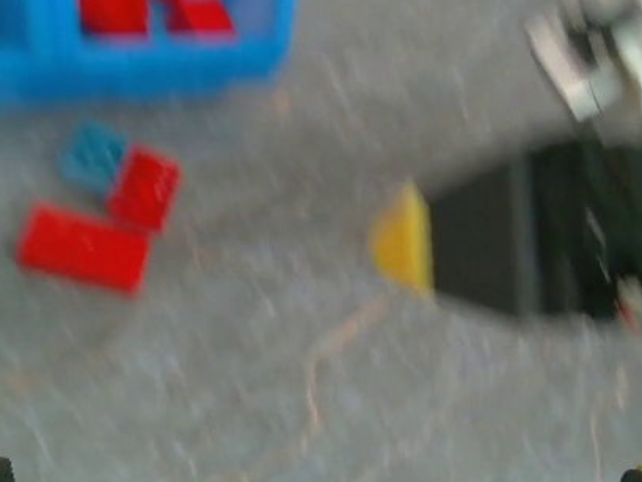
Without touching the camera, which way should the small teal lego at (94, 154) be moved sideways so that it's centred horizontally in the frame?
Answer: right
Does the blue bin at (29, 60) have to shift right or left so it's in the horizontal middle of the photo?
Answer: right
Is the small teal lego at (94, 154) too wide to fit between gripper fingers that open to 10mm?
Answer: yes
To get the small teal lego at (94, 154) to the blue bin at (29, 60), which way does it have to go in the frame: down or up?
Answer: up
